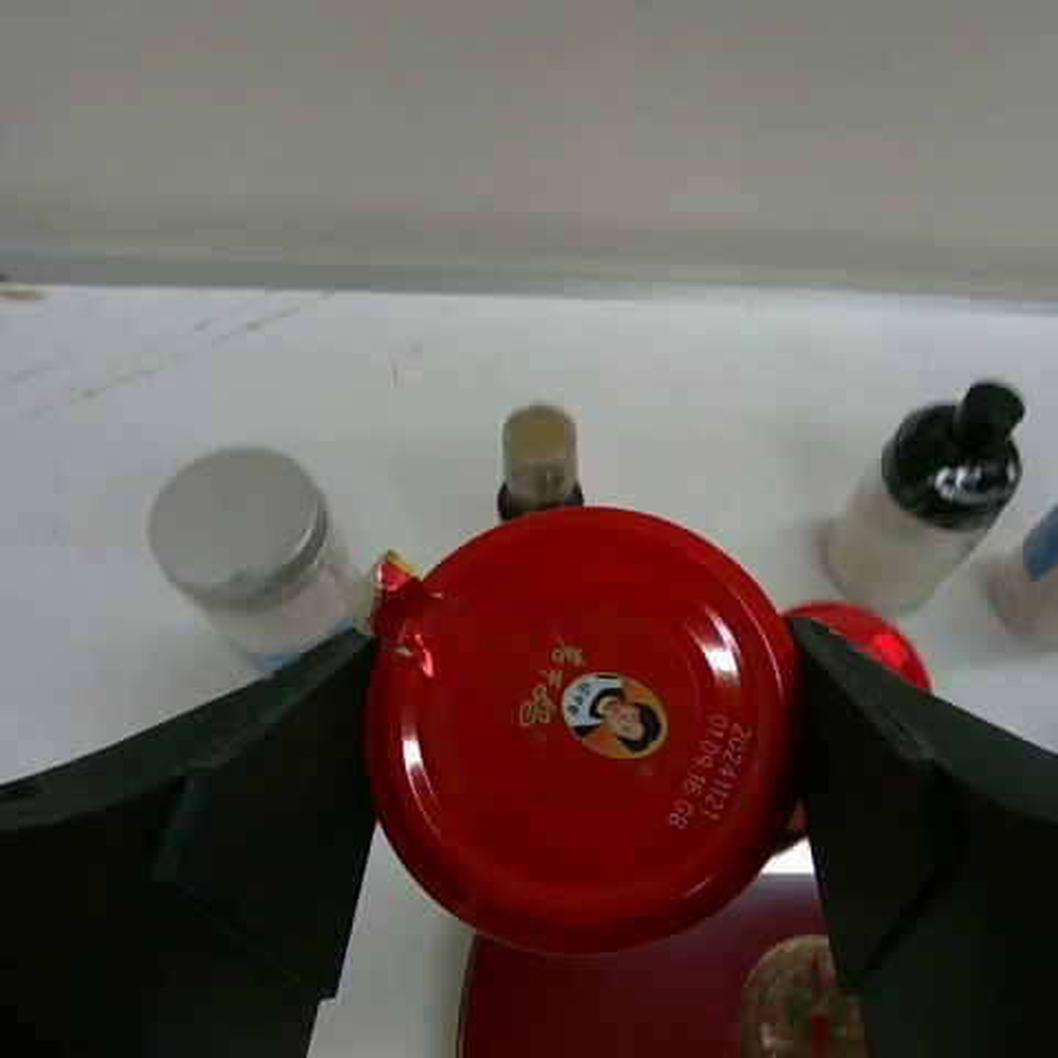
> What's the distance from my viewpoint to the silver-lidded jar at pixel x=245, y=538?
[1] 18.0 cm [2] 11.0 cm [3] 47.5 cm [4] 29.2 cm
4
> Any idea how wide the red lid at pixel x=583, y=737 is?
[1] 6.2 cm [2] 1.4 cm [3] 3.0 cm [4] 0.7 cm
1
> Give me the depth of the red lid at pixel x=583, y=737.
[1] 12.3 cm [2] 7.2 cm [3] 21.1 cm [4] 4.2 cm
1
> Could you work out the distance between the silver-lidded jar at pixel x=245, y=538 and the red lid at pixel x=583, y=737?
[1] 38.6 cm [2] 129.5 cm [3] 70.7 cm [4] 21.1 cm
4
